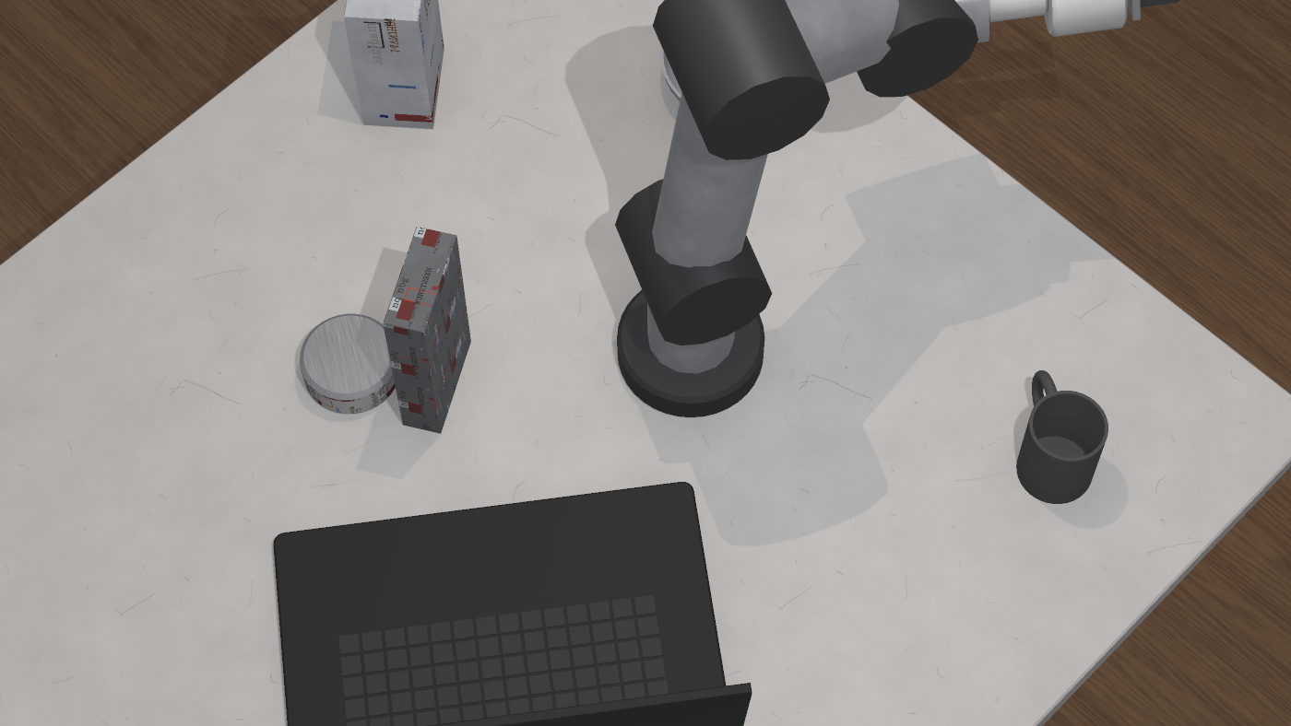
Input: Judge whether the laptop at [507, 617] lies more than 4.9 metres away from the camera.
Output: Nope
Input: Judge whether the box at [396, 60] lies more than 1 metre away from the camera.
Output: Yep
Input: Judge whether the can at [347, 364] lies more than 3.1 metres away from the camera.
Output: Nope
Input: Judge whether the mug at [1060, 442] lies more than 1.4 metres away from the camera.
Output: Yep
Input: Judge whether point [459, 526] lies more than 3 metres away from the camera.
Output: Nope
